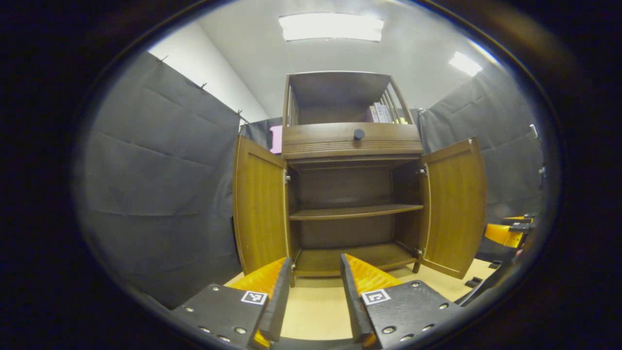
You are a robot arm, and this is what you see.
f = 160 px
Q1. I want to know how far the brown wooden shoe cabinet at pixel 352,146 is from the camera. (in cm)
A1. 59

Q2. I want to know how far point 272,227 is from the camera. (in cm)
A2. 49

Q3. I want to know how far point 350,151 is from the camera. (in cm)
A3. 59

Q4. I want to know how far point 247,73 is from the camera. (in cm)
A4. 210

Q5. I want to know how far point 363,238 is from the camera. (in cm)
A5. 86

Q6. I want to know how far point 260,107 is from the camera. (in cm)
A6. 268

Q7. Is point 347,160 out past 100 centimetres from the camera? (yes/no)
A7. no

